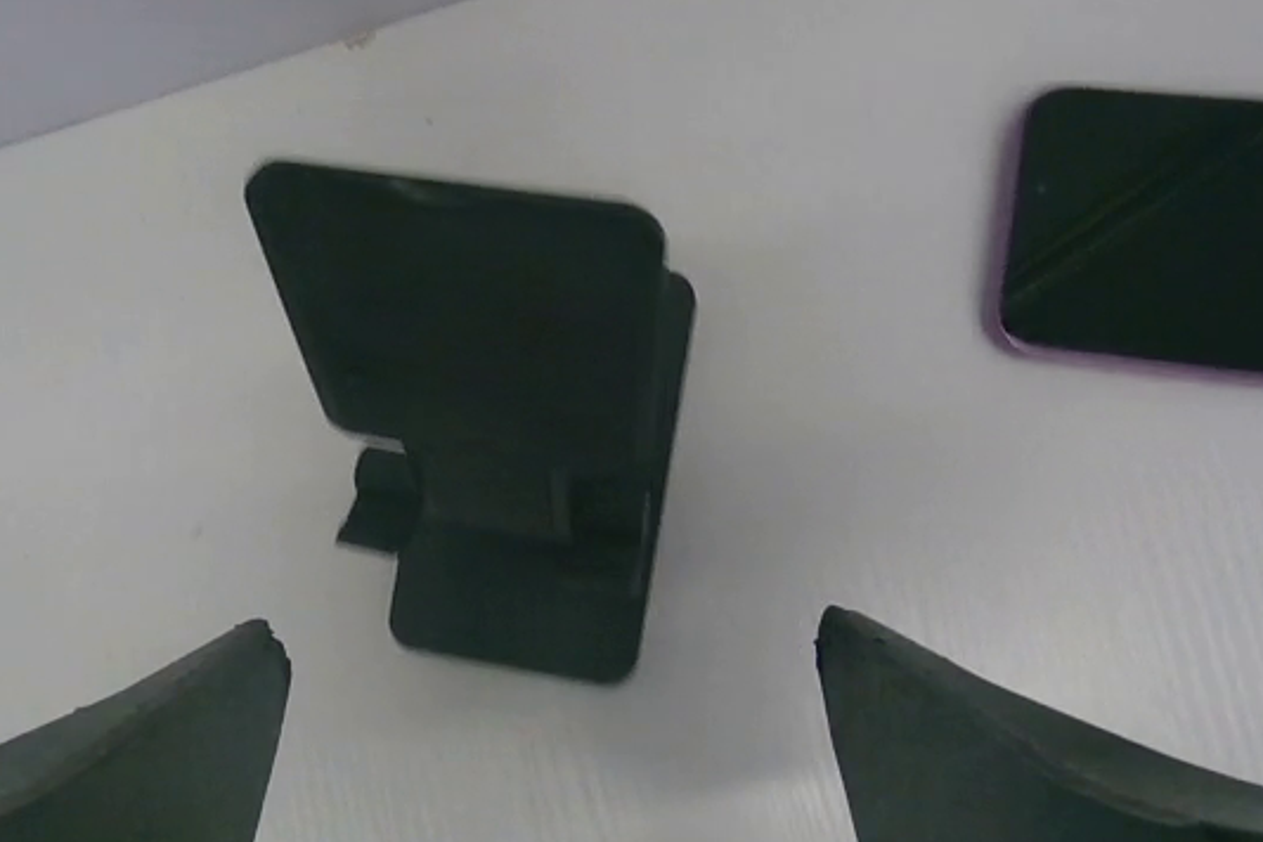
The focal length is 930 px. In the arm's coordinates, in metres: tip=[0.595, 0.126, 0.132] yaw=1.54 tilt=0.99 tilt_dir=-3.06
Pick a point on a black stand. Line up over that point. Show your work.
Black stand: pixel (512, 471)
Where the gripper would land: (616, 630)
Gap right in the image: about -0.015 m
Gap up in the image: about 0.033 m
Image right, in the arm's axes = (cos(yaw), sin(yaw)) = (cos(1.54), sin(1.54)) = (0.031, 1.000)
Image up, in the arm's axes = (-sin(yaw), cos(yaw)) = (-1.000, 0.031)
Move = gap right * image right + gap up * image up = -0.015 * (0.031, 1.000) + 0.033 * (-1.000, 0.031) = (-0.033, -0.014) m
New position = tip + move = (0.595, 0.126) + (-0.033, -0.014) = (0.562, 0.112) m
Length of the move = sqrt((-0.033)^2 + (-0.014)^2) = 0.036 m
Already lined up (within 0.02 m)? 0.036 >= 0.02, so no
